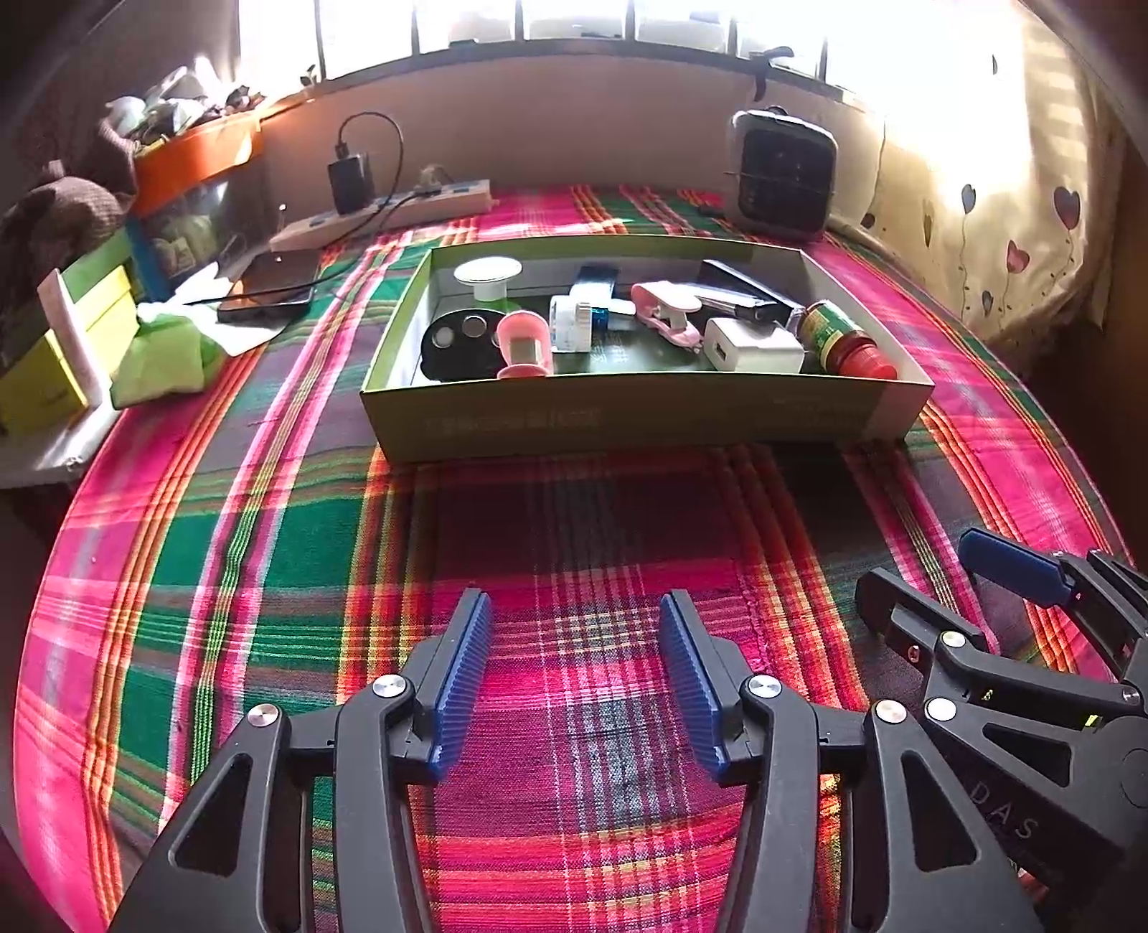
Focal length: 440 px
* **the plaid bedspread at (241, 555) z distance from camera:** 13.7 cm
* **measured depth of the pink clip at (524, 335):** 14.4 cm
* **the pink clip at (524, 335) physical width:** 1.8 cm
